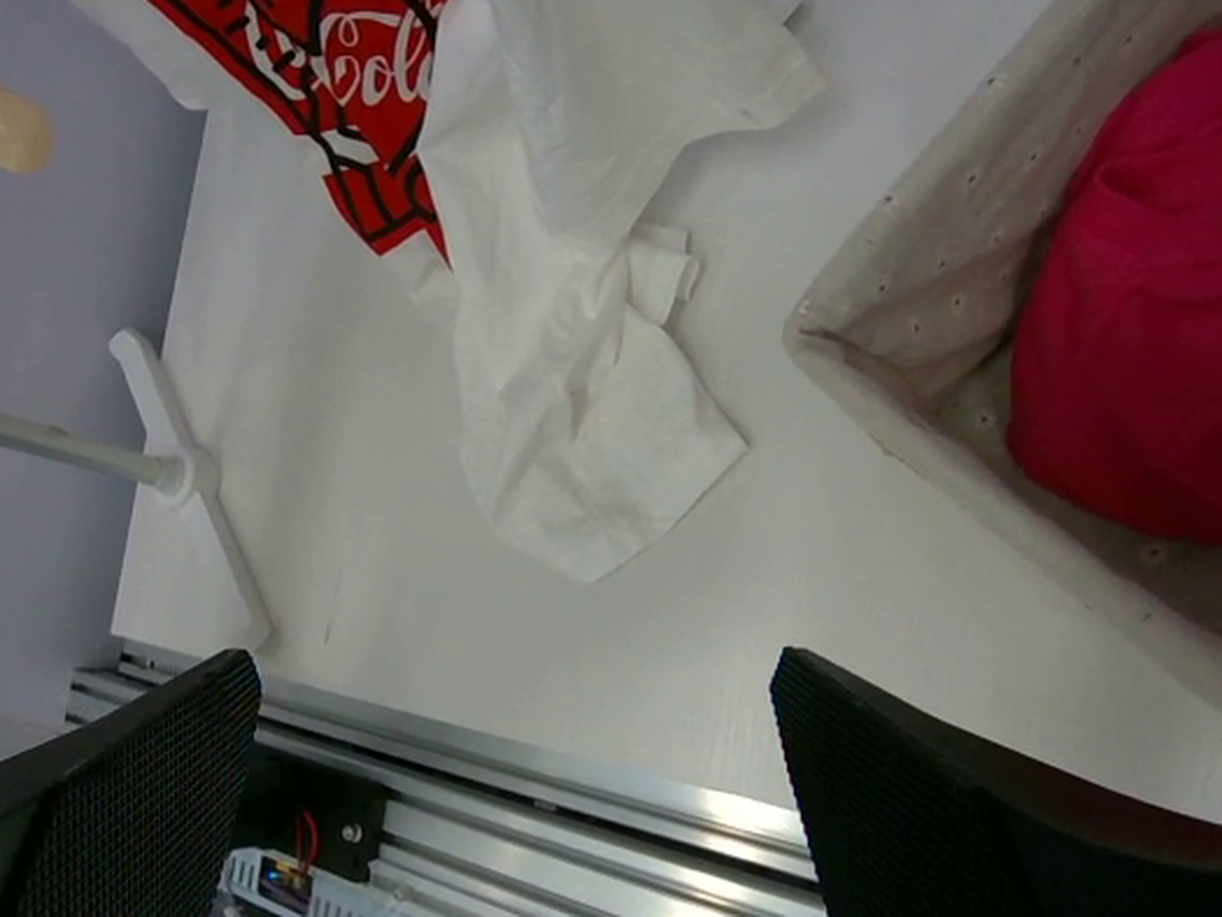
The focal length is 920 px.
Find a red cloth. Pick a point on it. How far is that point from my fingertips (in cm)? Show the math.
Where the fingertips would meet: pixel (508, 673), depth ~ 14.9 cm
Red cloth: pixel (1132, 368), depth ~ 36.2 cm
Ahead = object depth - fingertip depth = 36.2 - 14.9 = 21.3 cm
Right of the fingertips ~ 24.8 cm
Down from the fingertips ~ -9.4 cm
Distance = sqrt(ahead**2 + right**2 + down**2) = sqrt(21.3**2 + 24.8**2 + (-9.4)**2) = 34.0 cm
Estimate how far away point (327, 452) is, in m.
0.71
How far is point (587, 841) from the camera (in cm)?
54.4
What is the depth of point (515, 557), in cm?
60.2
